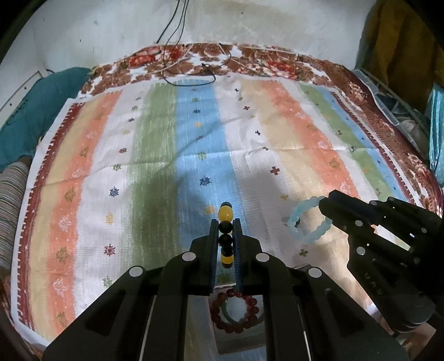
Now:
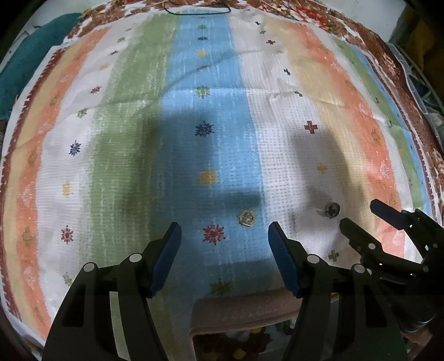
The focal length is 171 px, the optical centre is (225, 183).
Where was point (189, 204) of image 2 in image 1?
[200, 225]
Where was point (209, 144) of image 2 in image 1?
[209, 189]
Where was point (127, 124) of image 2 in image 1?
[153, 178]
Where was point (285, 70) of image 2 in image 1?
[256, 131]
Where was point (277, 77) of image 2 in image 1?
[251, 138]
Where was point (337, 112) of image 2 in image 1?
[296, 155]
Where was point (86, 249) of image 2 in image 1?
[127, 258]
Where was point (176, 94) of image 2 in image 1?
[184, 159]
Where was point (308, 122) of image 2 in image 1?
[273, 167]
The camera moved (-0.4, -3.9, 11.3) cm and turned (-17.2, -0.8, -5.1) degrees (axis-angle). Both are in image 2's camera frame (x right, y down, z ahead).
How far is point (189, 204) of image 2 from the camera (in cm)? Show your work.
Same point in image 1: (200, 225)
Lens distortion: small
Corrected for the turn = (200, 225) rotated by (17.2, 0.8, 5.1) degrees = (202, 171)
Disparity in y = 171 - 204 = -33 px
Pixels from centre = 171 - 183 = -12 px
Depth = (focal length × move down - pixels from centre × move ahead) / disparity = (171 × (-3.9) - (-12) × 11.3) / (-33) = (-666.9 - (-135.6)) / (-33) = -531.3 / (-33) = 16.1 cm
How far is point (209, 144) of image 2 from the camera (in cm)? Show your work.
Same point in image 1: (209, 189)
Lens distortion: small
Corrected for the turn = (209, 189) rotated by (17.2, 0.8, 5.1) degrees = (213, 135)
Disparity in y = 135 - 144 = -9 px, too small to triangulate
Depth ≈ 18.8 cm
